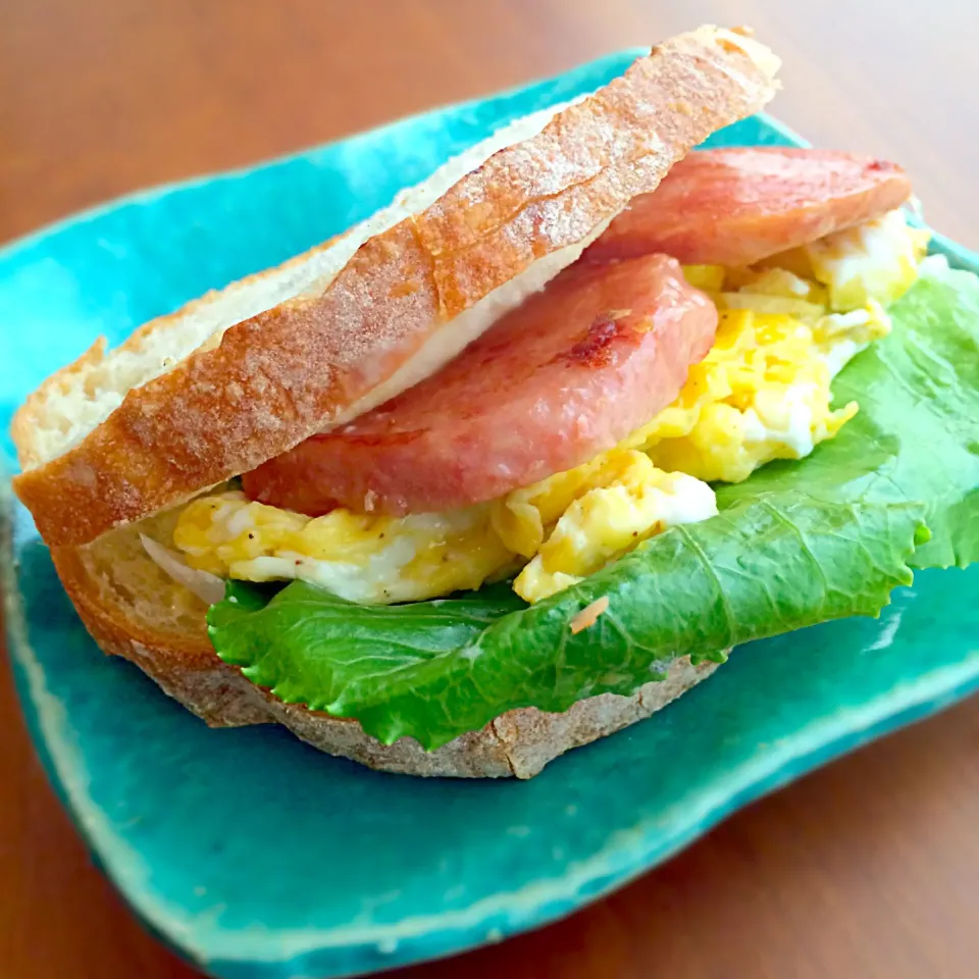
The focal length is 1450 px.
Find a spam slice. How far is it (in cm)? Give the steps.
Location: (512, 398)
Opposite edges: (271, 504), (712, 304)
Span in the image = sqrt((712 - 271)^2 + (504 - 304)^2) = 484 px
True span: about 7.6 cm
Distance = focal length * true span / span in the image = 1450 * 7.6 / 484 = 22.8 cm
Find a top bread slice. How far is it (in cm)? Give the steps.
Location: (368, 296)
Opposite edges: (26, 504), (772, 57)
Span in the image = sqrt((772 - 26)^2 + (504 - 57)^2) = 870 px
True span: about 13.4 cm
Distance = focal length * true span / span in the image = 1450 * 13.4 / 870 = 22.3 cm
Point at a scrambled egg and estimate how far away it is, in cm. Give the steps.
Location: (622, 481)
Opposite edges: (199, 568), (913, 282)
Span in the image = sqrt((913 - 199)^2 + (568 - 282)^2) = 769 px
True span: about 12.4 cm
Distance = focal length * true span / span in the image = 1450 * 12.4 / 769 = 23.4 cm
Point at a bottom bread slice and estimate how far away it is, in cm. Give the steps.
Location: (230, 699)
Opposite edges: (67, 591), (659, 709)
Span in the image = sqrt((659 - 67)^2 + (709 - 591)^2) = 604 px
True span: about 10.4 cm
Distance = focal length * true span / span in the image = 1450 * 10.4 / 604 = 25.0 cm
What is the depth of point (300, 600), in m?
0.22
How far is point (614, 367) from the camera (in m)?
0.23
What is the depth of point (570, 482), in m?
0.23
